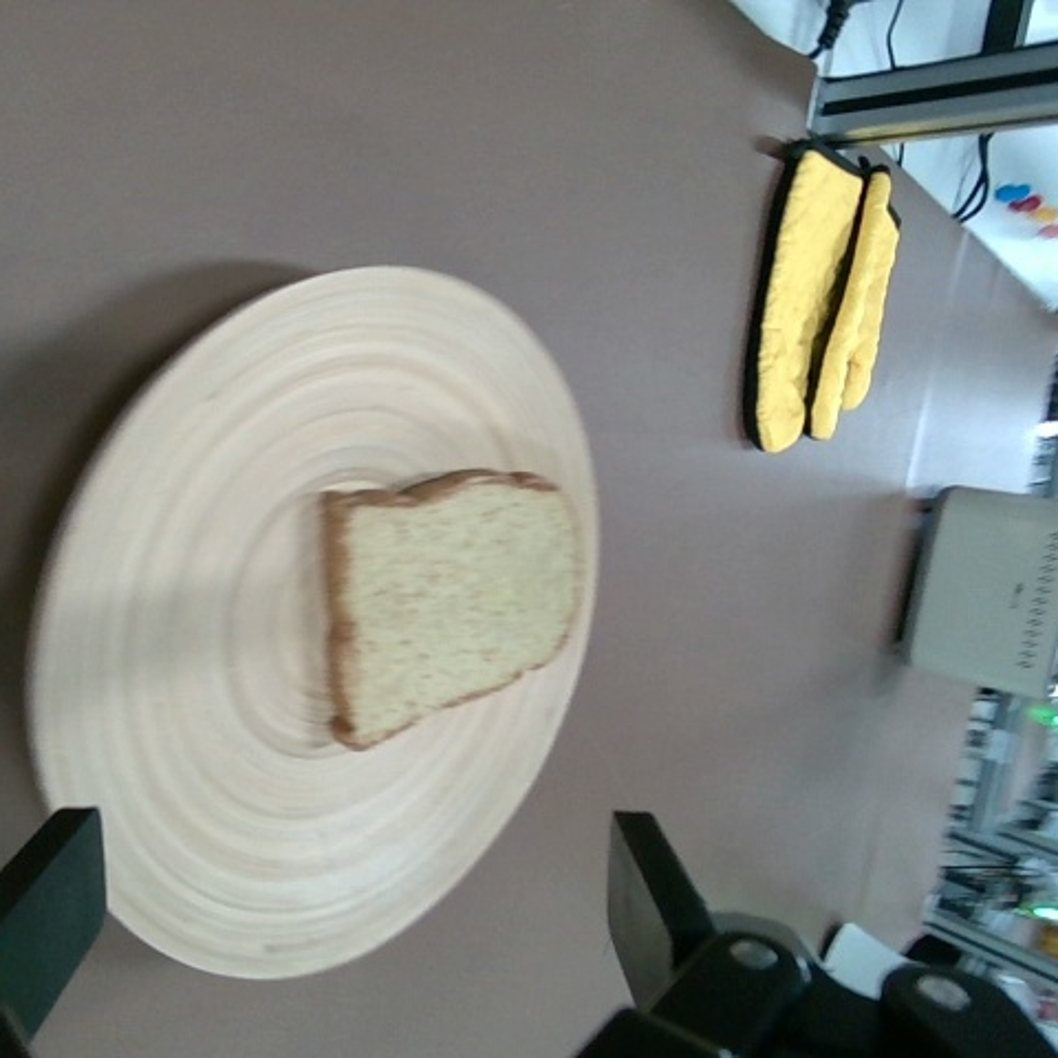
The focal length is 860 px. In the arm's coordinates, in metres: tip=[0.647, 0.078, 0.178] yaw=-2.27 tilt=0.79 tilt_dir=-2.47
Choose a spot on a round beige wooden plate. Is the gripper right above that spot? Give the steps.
Round beige wooden plate: pixel (274, 849)
Where the gripper would land: (37, 661)
Error right in the image ≈ 0.095 m
Error up in the image ≈ -0.120 m
Image right, in the arm's axes = (cos(yaw), sin(yaw)) = (cos(-2.27), sin(-2.27)) = (-0.644, -0.765)
Image up, in the arm's axes = (-sin(yaw), cos(yaw)) = (0.765, -0.644)
Move = error right * image right + error up * image up = 0.095 * (-0.644, -0.765) + (-0.120) * (0.765, -0.644) = (-0.153, 0.005) m
Target = tip + move = (0.647, 0.078) + (-0.153, 0.005) = (0.494, 0.083) m
Distance to move = sqrt((-0.153)^2 + 0.005^2) = 0.153 m
Lined up (within 0.02 m)? 0.153 >= 0.02, so no
